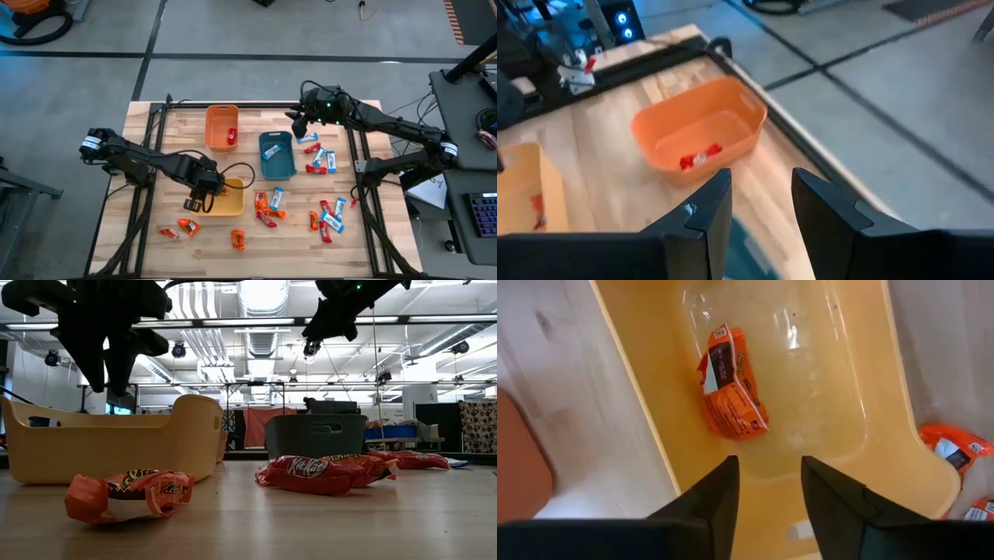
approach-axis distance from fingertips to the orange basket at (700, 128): 375 mm
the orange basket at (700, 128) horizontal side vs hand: left
